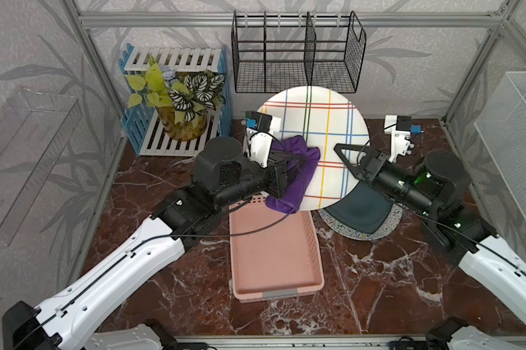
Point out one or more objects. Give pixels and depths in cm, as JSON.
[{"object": "aluminium frame", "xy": [295, 18], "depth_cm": 93.8}]
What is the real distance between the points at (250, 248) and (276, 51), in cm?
59.9
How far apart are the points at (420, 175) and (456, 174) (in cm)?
5.1
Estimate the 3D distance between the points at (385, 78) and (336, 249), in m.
0.598
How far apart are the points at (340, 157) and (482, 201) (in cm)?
68.3
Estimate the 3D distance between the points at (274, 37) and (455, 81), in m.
0.638
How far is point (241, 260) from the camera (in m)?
0.898
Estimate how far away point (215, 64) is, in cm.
99.7
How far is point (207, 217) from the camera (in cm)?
50.7
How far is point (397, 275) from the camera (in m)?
0.877
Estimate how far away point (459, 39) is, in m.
1.038
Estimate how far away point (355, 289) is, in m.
0.852
